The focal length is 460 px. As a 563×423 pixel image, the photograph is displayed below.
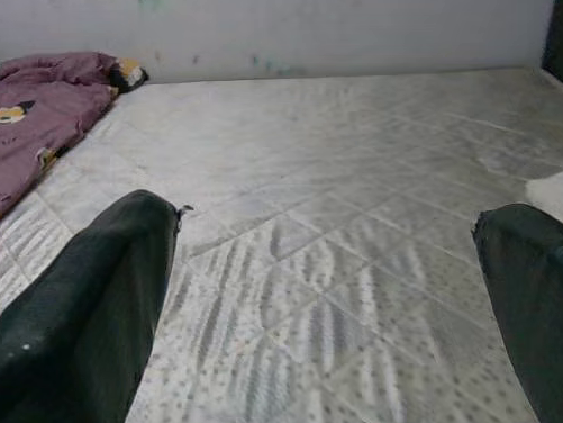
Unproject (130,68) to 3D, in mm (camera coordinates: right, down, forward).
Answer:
(-458, -437, 1388)

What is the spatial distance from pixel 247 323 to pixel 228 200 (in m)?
0.295

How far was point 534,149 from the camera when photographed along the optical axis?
2.987 ft

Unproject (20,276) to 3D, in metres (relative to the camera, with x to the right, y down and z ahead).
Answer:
(-0.396, 0.098, 0.706)

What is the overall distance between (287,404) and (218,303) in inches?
7.02

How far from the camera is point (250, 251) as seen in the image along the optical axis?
70.7 cm

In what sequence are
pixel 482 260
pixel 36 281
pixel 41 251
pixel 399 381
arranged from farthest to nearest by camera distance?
pixel 41 251 > pixel 399 381 > pixel 482 260 > pixel 36 281

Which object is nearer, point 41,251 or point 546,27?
point 41,251

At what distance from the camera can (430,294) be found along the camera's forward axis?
0.606m

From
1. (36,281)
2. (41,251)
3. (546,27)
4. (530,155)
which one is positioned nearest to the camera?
(36,281)

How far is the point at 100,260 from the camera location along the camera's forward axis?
0.230ft

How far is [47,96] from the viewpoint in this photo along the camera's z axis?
1271 millimetres

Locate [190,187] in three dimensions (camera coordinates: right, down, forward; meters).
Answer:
(-0.174, -0.047, 0.880)

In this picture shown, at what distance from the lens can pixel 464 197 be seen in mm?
789

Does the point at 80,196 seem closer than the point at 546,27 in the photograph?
Yes

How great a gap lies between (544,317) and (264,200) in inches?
29.51

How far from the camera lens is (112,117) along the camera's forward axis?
3.986 feet

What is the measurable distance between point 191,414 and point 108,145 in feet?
2.480

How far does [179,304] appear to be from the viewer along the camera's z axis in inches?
24.63

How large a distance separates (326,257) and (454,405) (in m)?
0.271

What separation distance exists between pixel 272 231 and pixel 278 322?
0.639ft

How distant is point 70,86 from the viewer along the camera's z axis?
4.331 feet

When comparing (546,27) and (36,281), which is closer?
(36,281)
